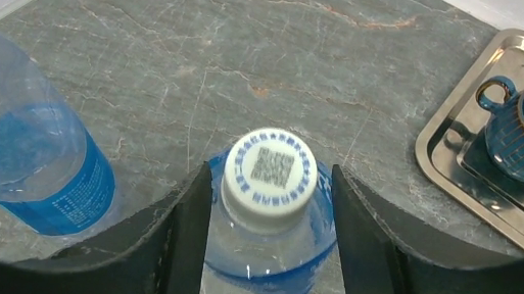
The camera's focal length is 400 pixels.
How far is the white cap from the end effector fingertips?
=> I'd put it at 2.3 cm.
